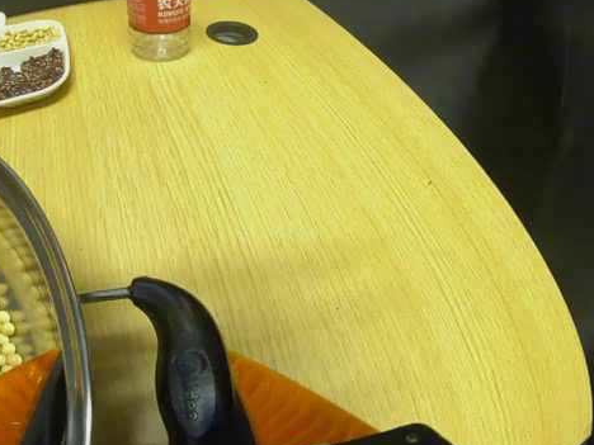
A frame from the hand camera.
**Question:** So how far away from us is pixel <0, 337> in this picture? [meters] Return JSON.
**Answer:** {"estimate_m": 0.143}

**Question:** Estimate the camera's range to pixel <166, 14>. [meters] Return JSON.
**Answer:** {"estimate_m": 0.298}

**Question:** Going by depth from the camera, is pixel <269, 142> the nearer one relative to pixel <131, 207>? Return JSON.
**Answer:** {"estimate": false}

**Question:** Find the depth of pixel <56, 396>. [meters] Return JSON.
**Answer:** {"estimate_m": 0.090}

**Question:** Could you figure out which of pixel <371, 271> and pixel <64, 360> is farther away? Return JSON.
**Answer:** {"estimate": "pixel <371, 271>"}

